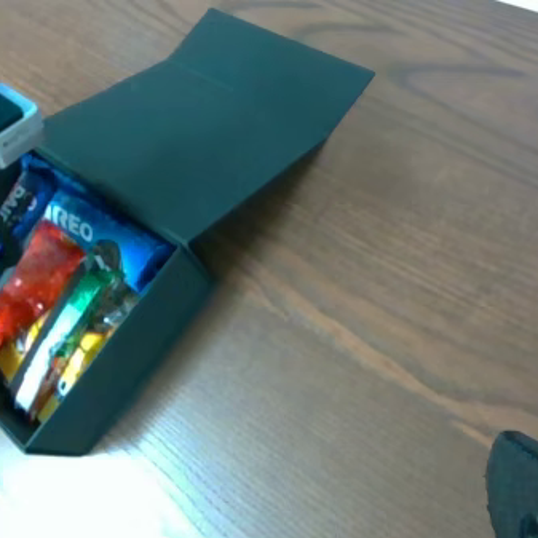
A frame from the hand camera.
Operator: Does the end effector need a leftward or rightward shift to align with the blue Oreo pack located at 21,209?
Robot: The answer is left.
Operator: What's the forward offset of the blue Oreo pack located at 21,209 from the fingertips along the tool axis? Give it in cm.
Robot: 35.1 centimetres ahead.
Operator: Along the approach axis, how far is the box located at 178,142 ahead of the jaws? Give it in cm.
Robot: It's 38.2 centimetres.
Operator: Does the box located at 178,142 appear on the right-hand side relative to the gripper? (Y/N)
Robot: N
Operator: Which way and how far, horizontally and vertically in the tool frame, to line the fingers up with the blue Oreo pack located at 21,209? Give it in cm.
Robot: The gripper should go 17.8 centimetres left and 5.3 centimetres down.
